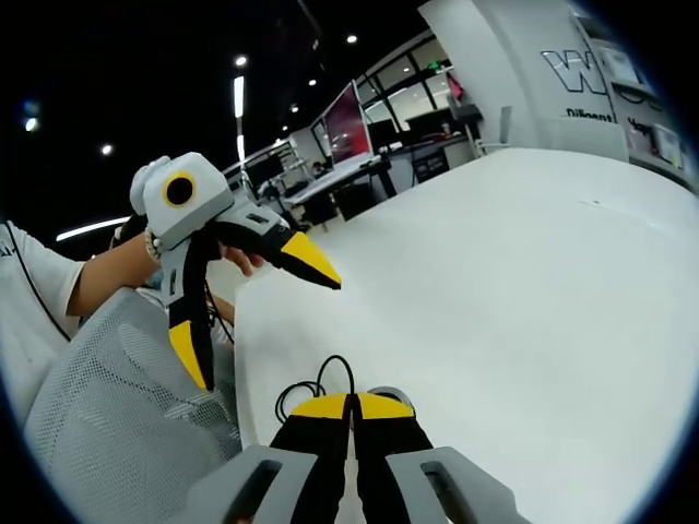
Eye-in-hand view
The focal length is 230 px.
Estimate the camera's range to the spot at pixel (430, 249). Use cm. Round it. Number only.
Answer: 29
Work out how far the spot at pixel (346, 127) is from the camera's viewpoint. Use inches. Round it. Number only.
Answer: 23
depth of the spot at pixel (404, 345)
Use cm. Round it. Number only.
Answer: 18
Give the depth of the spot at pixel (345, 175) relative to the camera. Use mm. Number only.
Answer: 556
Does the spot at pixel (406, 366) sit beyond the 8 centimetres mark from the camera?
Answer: Yes.
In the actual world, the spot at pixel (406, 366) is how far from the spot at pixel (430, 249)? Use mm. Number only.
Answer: 170
